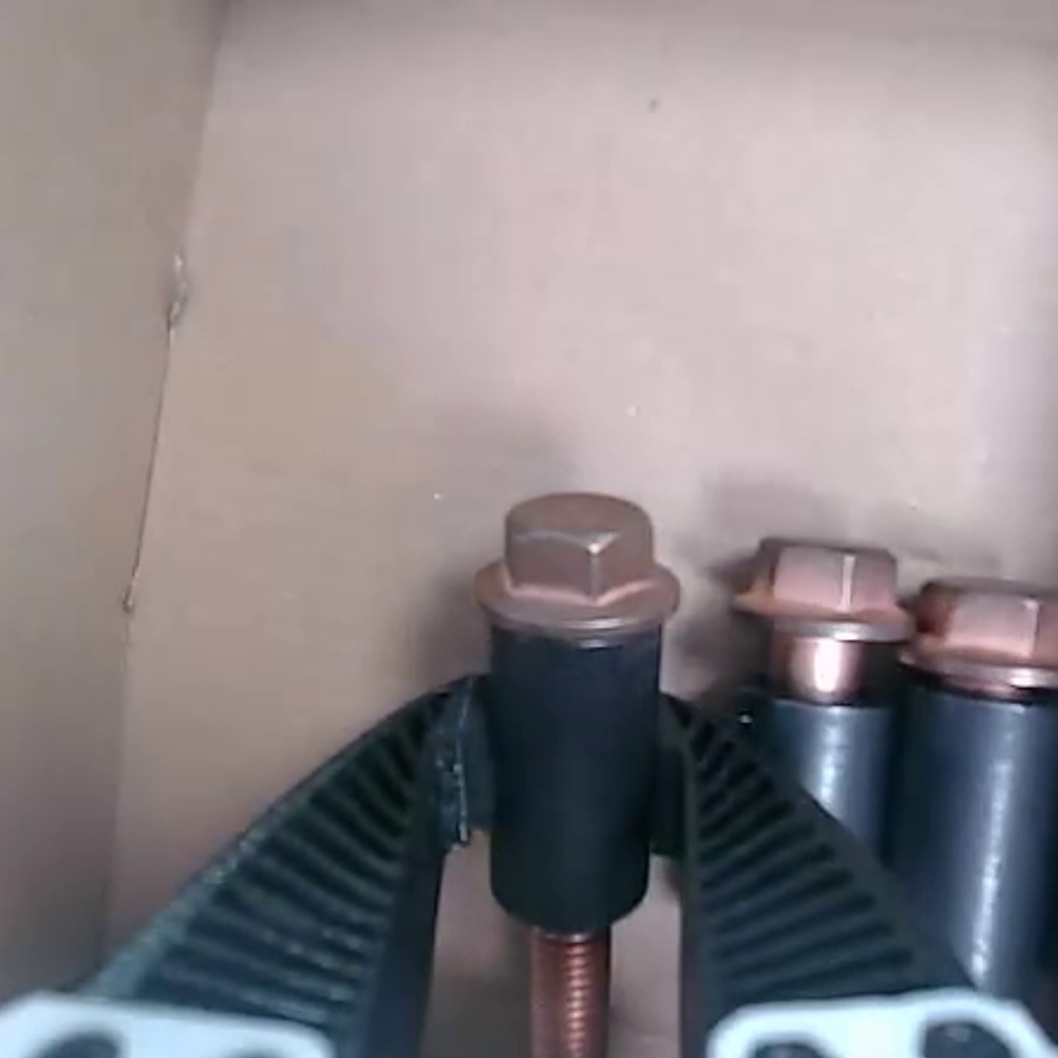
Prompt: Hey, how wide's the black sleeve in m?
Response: 0.019 m

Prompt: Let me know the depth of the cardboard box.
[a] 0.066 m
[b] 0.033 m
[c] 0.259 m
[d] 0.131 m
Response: [d]

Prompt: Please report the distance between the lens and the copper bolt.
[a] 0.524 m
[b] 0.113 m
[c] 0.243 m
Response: [b]

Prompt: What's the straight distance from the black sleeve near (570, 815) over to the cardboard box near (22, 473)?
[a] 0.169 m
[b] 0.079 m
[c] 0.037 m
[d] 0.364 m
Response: [b]

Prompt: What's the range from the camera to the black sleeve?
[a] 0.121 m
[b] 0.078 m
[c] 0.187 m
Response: [a]

